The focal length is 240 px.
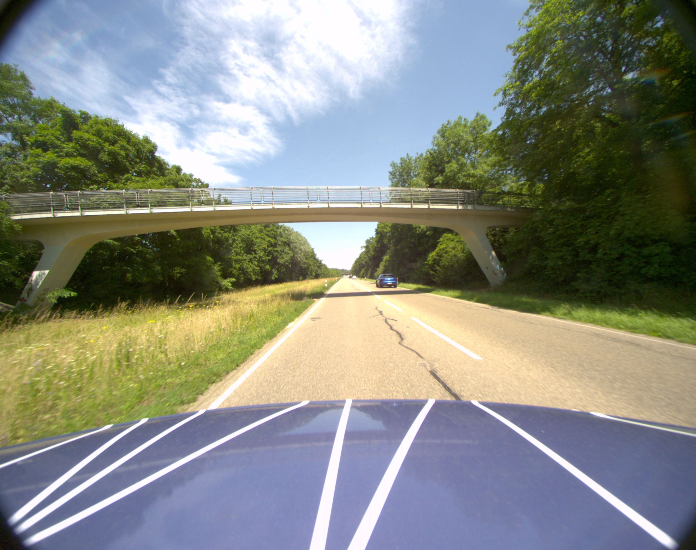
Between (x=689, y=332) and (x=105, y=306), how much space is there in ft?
92.2

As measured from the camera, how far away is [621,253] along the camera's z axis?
9493 millimetres

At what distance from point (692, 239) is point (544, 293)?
5.60 metres

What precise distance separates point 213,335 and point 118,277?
1821 centimetres

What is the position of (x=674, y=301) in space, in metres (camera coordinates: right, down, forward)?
(11.15, 0.81, 8.37)

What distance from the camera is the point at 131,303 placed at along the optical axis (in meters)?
20.0

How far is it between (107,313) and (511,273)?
3017cm

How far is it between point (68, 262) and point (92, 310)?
4.01 m

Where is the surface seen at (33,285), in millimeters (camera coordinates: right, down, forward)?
(-21676, 531, 16751)

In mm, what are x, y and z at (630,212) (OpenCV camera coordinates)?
(9926, -2308, 8639)

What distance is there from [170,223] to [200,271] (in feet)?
41.8

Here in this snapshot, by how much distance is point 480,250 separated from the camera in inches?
716

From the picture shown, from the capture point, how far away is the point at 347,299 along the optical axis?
16.5 metres

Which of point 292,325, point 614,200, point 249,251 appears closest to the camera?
point 292,325

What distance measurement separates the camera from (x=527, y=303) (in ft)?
36.9

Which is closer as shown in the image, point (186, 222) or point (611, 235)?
point (611, 235)

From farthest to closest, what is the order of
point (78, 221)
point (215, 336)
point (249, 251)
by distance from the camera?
point (249, 251) → point (78, 221) → point (215, 336)

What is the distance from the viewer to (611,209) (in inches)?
402

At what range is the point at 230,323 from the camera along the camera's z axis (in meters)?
7.62

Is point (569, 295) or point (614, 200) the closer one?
point (614, 200)

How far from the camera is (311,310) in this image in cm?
1185

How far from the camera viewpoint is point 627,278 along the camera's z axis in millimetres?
10008
